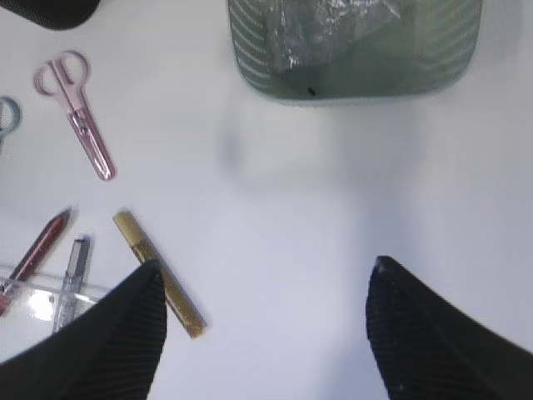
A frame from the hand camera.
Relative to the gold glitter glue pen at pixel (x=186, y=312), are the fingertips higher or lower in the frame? higher
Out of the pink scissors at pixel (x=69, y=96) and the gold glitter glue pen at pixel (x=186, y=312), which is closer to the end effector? gold glitter glue pen
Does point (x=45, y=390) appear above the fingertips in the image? no
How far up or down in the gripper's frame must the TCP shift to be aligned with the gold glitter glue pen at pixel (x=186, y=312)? 6.9 inches down
